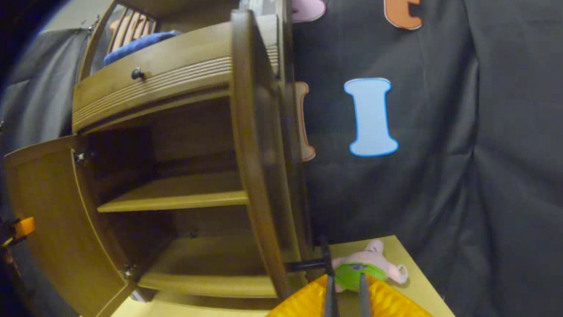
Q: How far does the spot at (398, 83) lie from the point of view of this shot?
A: 66.9cm.
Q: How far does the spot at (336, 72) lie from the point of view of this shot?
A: 64.1cm.
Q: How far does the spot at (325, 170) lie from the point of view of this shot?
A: 71.2cm.
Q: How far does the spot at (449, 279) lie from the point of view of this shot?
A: 79.3cm.
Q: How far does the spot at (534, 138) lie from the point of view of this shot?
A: 37.8cm.
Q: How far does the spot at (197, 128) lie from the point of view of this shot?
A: 58.9cm.
